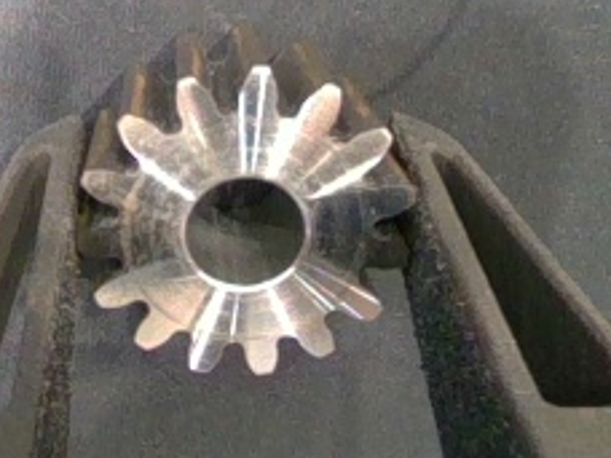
Prompt: Tell me the distance from the camera to the smaller gear at pixel <237, 218>.
Response: About 4.4 inches

Prompt: I'd like the distance from the camera to pixel <438, 17>.
Response: About 4.9 inches

Prompt: What depth would a depth sensor at the camera report for pixel <301, 87>?
Response: About 4.2 inches

Prompt: Tell me how far into the scene pixel <330, 121> sits, measured from the camera.
Response: About 4.1 inches

Prompt: Give the depth of pixel <569, 202> relative to the camera.
Response: About 5.6 inches

